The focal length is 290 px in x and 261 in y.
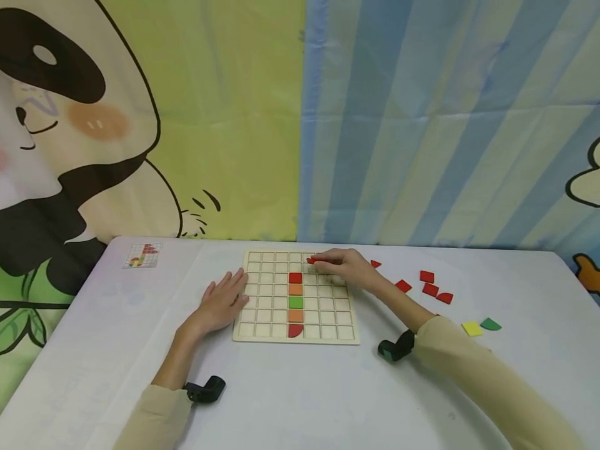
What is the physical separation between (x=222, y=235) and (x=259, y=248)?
0.094 m

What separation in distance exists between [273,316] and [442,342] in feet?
0.883

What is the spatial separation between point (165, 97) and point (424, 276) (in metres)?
0.584

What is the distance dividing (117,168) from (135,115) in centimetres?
14.1

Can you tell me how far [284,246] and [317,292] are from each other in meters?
0.141

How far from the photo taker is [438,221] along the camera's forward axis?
62.9 centimetres

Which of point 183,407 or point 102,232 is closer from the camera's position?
point 183,407

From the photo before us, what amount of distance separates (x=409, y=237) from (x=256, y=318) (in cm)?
37.7

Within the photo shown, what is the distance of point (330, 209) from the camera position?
58.0 cm

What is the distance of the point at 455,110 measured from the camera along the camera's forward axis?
43.8 centimetres

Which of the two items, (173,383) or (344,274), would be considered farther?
(344,274)

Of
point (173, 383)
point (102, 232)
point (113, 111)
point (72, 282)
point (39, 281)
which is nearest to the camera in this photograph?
point (173, 383)

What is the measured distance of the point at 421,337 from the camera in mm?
431

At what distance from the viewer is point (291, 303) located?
553mm

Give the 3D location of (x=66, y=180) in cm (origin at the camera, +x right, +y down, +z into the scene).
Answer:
(-43.5, -9.1, 50.9)

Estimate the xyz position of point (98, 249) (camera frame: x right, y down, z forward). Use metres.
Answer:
(-0.444, 0.060, 0.607)

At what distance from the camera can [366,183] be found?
0.533 m

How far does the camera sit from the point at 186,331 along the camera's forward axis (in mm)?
437

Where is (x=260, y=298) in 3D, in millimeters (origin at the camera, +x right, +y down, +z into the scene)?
(-77, 157, 560)

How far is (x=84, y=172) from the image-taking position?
51.4 centimetres

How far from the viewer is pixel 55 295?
1.679ft

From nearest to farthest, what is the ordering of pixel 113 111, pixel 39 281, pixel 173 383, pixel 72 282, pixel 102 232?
pixel 173 383
pixel 113 111
pixel 39 281
pixel 72 282
pixel 102 232

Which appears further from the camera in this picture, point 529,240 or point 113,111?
point 529,240
